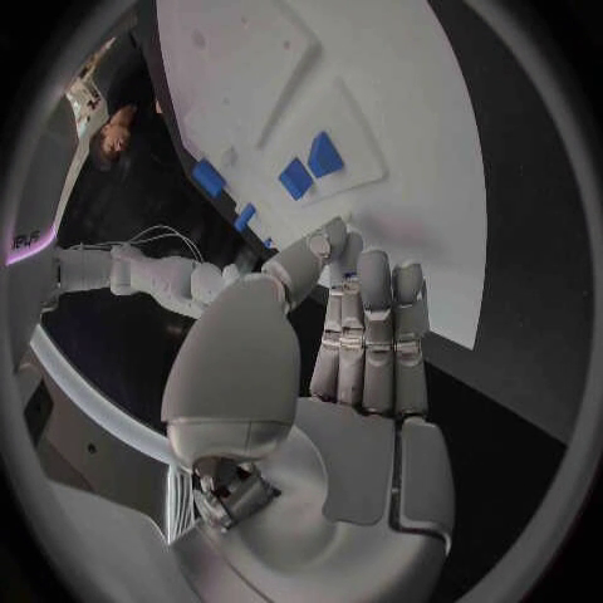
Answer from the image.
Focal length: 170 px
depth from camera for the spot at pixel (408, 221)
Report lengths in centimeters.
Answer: Approx. 10.0 cm.
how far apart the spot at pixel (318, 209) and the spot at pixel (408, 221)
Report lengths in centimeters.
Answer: Approx. 9.1 cm.
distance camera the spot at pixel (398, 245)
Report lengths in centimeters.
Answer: Approx. 12.4 cm.
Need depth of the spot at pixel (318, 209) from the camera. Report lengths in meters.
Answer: Approx. 0.163 m.
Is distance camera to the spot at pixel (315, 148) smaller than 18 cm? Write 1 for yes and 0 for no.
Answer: 1
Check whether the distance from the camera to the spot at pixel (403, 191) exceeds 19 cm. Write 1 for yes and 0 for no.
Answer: 0
